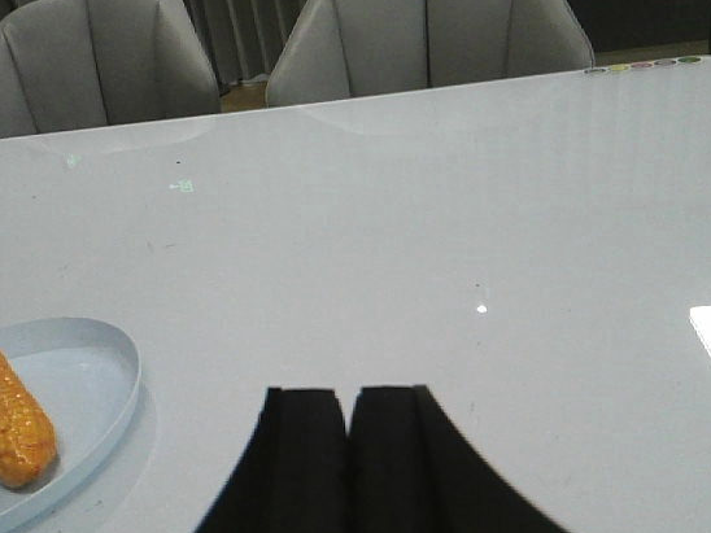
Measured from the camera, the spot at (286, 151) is 29 inches away.
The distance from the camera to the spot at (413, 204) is 22 inches.
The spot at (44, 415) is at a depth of 14 inches.
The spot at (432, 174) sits 24 inches from the camera.
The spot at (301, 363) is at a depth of 16 inches.
